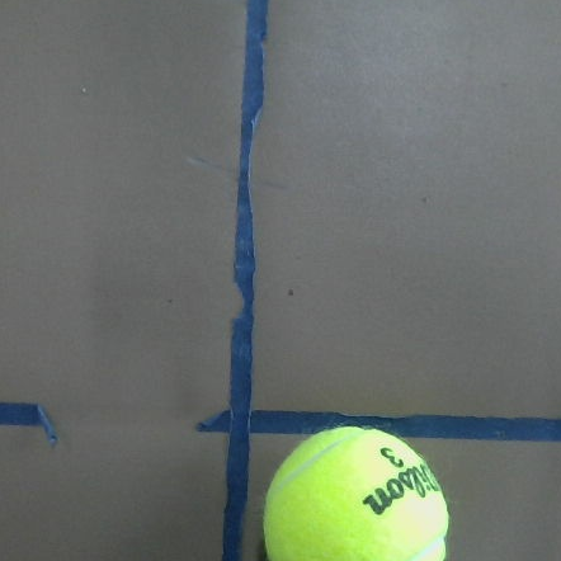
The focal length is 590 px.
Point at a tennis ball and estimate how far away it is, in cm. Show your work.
Location: (356, 510)
Edges: (264, 514), (447, 514)
Apparent size = 447 - 264 = 183 px
Physical size ≈ 6.5 cm
Distance from the camera = focal length · physical size / apparent size = 590 · 6.5 / 183 = 21.0 cm
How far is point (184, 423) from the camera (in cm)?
26.4
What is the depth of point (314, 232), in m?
0.27
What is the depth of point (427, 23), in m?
0.28
